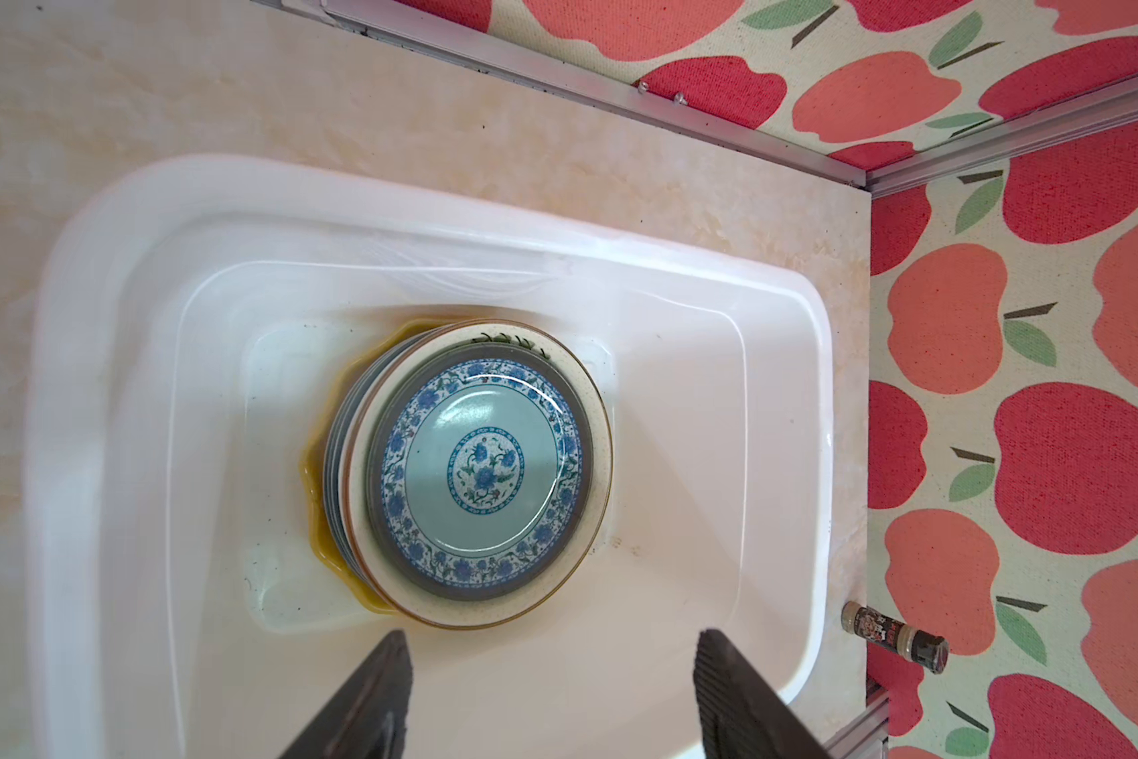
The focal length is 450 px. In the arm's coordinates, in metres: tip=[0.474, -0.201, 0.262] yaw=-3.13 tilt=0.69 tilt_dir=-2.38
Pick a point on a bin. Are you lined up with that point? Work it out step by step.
Bin: pixel (722, 488)
Where the gripper would land if lowered vertically: (386, 484)
Error right in the picture ~ 0.215 m
Error up in the picture ~ -0.016 m
Picture right, in the arm's axes = (cos(yaw), sin(yaw)) = (cos(-3.13), sin(-3.13)) = (-1.000, -0.012)
Picture up, in the arm's axes = (-sin(yaw), cos(yaw)) = (0.012, -1.000)
Move = error right * picture right + error up * picture up = 0.215 * (-1.000, -0.012) + (-0.016) * (0.012, -1.000) = (-0.215, 0.013) m
Goal = tip + move = (0.474, -0.201) + (-0.215, 0.013) = (0.259, -0.188) m
Distance to move = sqrt((-0.215)**2 + 0.013**2) = 0.215 m
Lined up (within 0.02 m)? 0.215 >= 0.02, so no
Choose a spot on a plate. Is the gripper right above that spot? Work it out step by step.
Plate: pixel (479, 467)
Where the gripper would land if lowered vertically: (386, 484)
Error right in the picture ~ 0.059 m
Error up in the picture ~ 0.002 m
Picture right, in the arm's axes = (cos(yaw), sin(yaw)) = (cos(-3.13), sin(-3.13)) = (-1.000, -0.012)
Picture up, in the arm's axes = (-sin(yaw), cos(yaw)) = (0.012, -1.000)
Move = error right * picture right + error up * picture up = 0.059 * (-1.000, -0.012) + 0.002 * (0.012, -1.000) = (-0.059, -0.003) m
Goal = tip + move = (0.474, -0.201) + (-0.059, -0.003) = (0.415, -0.204) m
Distance to move = sqrt((-0.059)**2 + (-0.003)**2) = 0.059 m
Lined up (within 0.02 m)? 0.059 >= 0.02, so no
